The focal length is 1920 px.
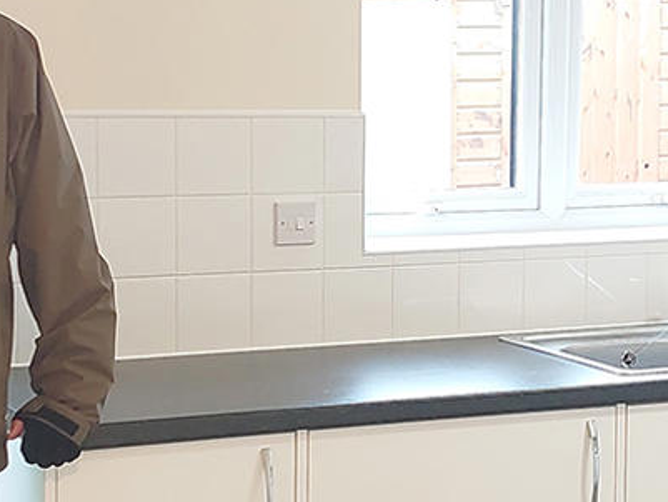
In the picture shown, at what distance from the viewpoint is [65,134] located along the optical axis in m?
2.73

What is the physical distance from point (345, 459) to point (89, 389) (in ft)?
1.57

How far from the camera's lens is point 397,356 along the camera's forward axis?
11.3ft

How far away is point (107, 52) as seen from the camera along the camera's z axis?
3312mm

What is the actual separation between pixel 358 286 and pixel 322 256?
0.31 ft

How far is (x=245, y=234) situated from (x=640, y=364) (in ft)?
2.56

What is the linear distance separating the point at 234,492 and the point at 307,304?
2.30 feet

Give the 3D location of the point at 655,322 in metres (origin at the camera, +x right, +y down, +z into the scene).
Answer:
(0.65, 0.14, 3.85)

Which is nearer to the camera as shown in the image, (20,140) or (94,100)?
(20,140)

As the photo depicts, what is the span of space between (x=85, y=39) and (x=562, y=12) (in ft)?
3.63

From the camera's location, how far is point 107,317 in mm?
2700

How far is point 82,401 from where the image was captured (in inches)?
105

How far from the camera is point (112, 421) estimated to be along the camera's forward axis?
110 inches

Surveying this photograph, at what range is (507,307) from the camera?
12.2 ft

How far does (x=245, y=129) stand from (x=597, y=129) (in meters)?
0.94

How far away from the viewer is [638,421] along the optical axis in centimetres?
317

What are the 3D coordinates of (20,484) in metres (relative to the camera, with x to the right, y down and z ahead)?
(-0.49, 0.36, 3.00)

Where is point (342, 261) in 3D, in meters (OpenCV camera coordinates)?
(0.02, 0.02, 3.55)

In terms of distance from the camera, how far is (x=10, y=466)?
3078mm
